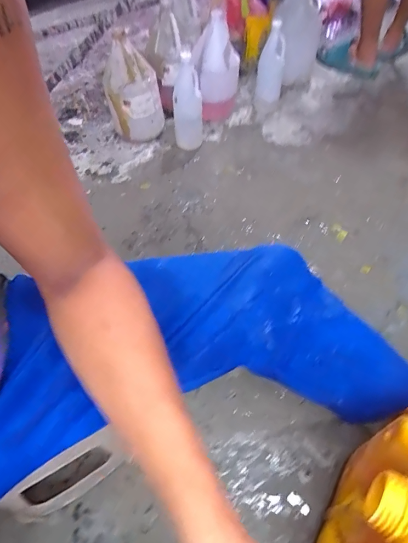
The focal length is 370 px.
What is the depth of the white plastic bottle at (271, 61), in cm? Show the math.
Opposite edges: (277, 18), (265, 105)
True size ~ 30.1 cm
Apparent size = sqrt((277 - 265)**2 + (105 - 18)**2) = 88 px
Depth = focal length * true size / apparent size = 370 * 30.1 / 88 = 126.6 cm
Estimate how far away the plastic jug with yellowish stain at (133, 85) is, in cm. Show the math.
Opposite edges: (119, 28), (142, 142)
True size ~ 34.0 cm
Apparent size = sqrt((142 - 119)**2 + (142 - 28)**2) = 116 px
Depth = focal length * true size / apparent size = 370 * 34.0 / 116 = 108.4 cm
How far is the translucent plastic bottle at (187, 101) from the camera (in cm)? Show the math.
Opposite edges: (185, 62), (189, 151)
True size ~ 26.2 cm
Apparent size = sqrt((189 - 185)**2 + (151 - 62)**2) = 89 px
Depth = focal length * true size / apparent size = 370 * 26.2 / 89 = 108.9 cm
